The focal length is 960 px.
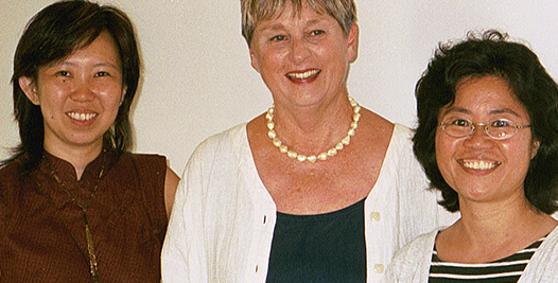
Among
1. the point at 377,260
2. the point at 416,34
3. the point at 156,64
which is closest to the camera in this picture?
the point at 377,260

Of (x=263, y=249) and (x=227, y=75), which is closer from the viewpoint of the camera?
(x=263, y=249)

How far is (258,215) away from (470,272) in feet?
1.68

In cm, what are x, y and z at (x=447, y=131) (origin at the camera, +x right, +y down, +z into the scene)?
(34, -2, 194)

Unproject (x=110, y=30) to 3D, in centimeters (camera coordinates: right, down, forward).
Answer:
(-41, -28, 240)

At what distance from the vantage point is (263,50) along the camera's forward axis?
2108mm

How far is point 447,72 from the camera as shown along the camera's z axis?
1954 millimetres

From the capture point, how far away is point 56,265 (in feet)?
7.63

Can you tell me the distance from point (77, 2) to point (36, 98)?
0.84ft

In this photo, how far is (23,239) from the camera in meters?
2.33

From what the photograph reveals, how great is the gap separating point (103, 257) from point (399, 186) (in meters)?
0.75

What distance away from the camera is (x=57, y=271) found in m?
2.32

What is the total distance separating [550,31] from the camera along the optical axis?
2295 millimetres

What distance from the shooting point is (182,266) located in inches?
90.0

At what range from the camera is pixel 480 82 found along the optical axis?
6.30 feet

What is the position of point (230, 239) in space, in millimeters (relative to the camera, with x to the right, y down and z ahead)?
(-109, 223, 2205)

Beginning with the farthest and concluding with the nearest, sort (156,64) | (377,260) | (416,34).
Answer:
(156,64) > (416,34) > (377,260)

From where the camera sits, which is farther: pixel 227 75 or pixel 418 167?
pixel 227 75

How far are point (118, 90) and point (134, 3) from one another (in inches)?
31.0

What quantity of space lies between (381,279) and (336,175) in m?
0.26

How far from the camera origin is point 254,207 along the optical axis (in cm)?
218

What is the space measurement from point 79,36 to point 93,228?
1.54 ft
